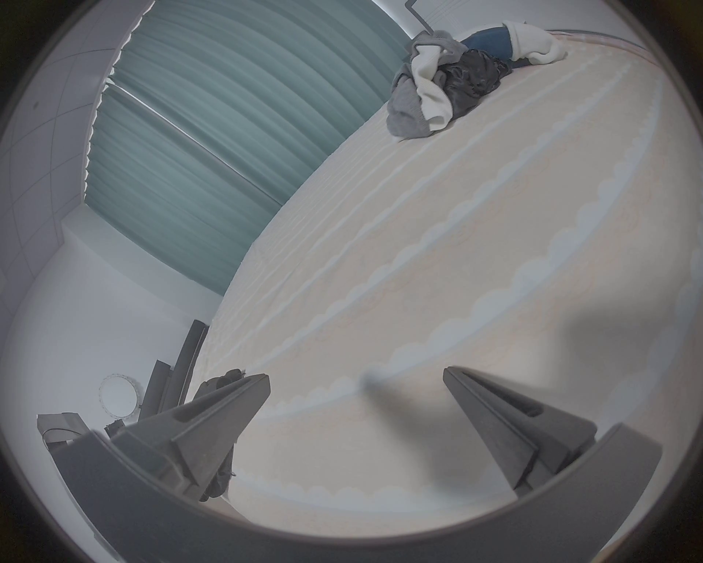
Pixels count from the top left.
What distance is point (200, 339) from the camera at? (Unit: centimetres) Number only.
185.2
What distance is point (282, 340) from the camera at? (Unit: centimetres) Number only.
22.9
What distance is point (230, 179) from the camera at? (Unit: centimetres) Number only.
135.9
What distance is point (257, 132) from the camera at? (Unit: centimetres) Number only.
114.3
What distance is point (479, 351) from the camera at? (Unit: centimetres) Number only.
8.1
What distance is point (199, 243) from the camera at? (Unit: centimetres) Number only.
173.4
